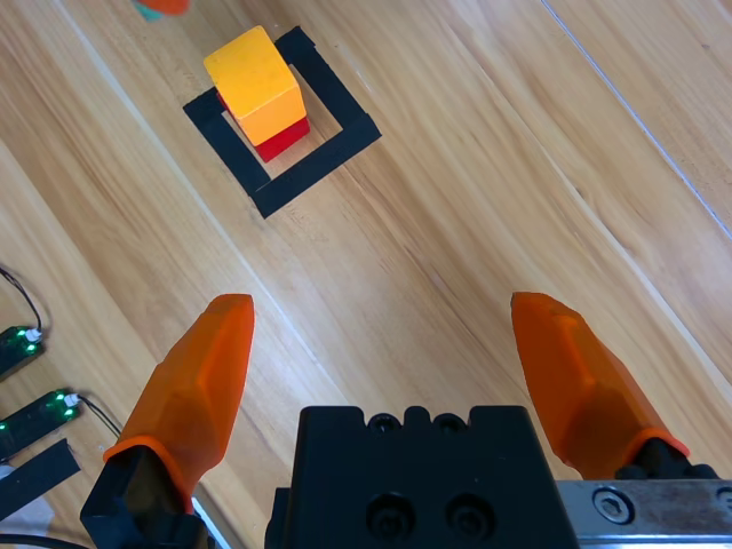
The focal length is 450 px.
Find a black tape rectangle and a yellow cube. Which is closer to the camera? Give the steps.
Black tape rectangle: at (47, 469), depth ~ 30.4 cm
Yellow cube: at (255, 82), depth ~ 23.8 cm
Compare the depths: 23.8 < 30.4
Closer to the camera: yellow cube
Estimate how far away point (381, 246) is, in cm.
31.4
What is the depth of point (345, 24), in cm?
32.3
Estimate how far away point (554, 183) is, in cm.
31.6
